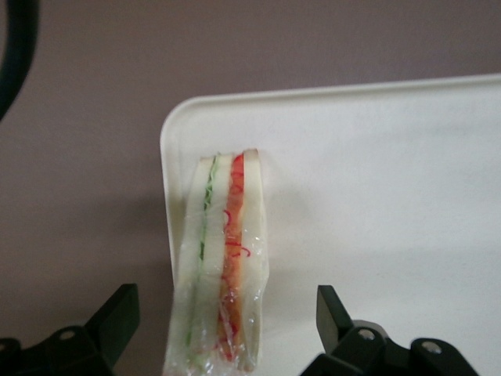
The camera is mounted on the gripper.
Operator: The tray at (408, 180): how far in front of the fingers, along the direction the hand points? Use mm.
Robot: The remaining forward travel before the fingers are even with the tray at (408, 180) is 74 millimeters.
Operator: what's the side-to-side gap from the fingers to the tray at (408, 180)
Use mm.
Robot: Lining my fingers up with the tray at (408, 180) takes a sideways move of 130 millimeters right.
Operator: Vertical offset of the tray at (408, 180) w.r.t. gripper axis, gripper frame. Use mm.
Robot: For the arm to point straight at the tray at (408, 180), its up/down shift in the gripper's own frame is 49 millimeters up.
